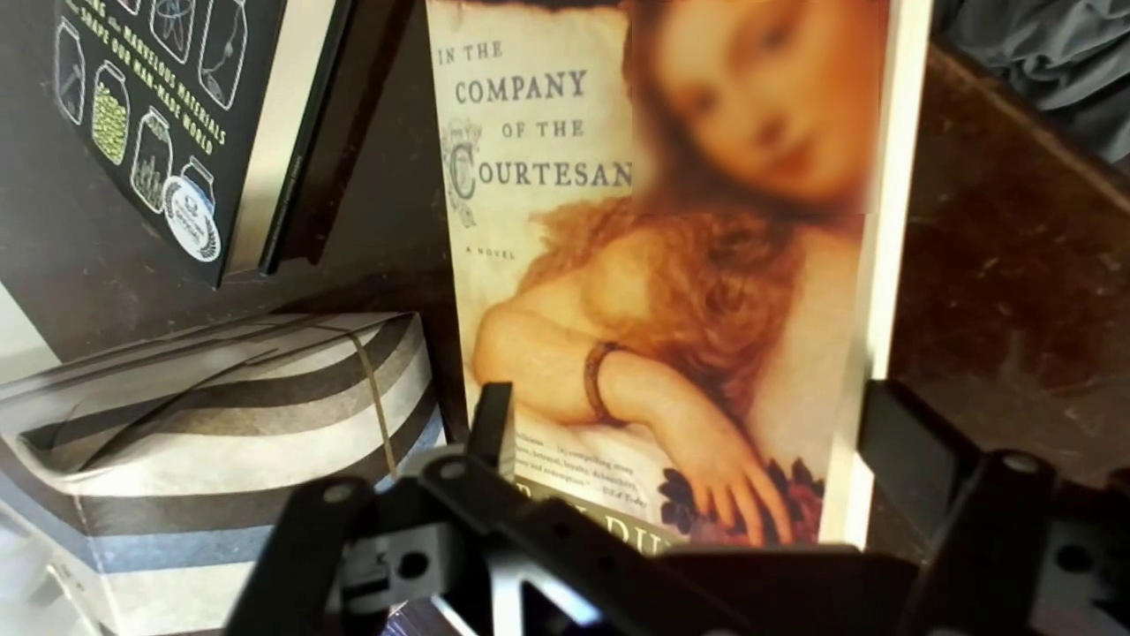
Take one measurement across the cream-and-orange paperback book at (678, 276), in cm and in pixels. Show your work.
Physical size ≈ 12.9 cm
Edge pixels: (455, 276), (897, 276)
Apparent size = 897 - 455 = 442 px
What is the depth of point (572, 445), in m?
0.204
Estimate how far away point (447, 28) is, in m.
0.187
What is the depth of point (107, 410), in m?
0.188
